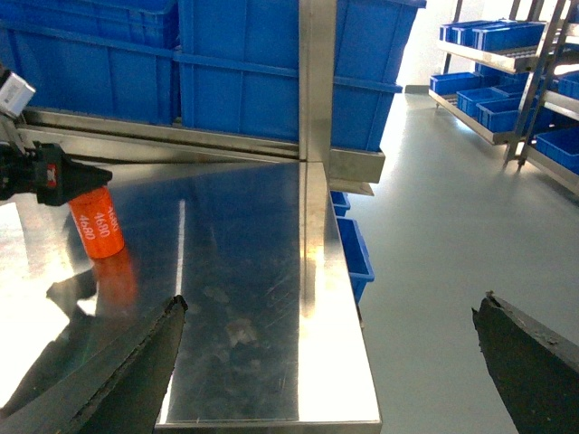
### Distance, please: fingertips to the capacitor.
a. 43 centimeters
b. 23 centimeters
a.

